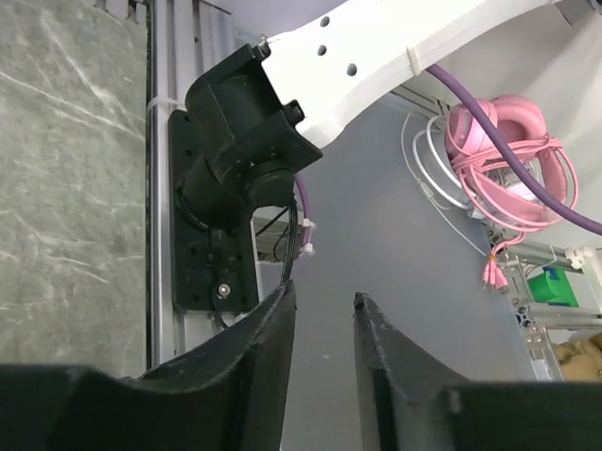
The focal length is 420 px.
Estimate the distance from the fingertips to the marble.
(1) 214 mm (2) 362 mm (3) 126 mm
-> (2) 362 mm
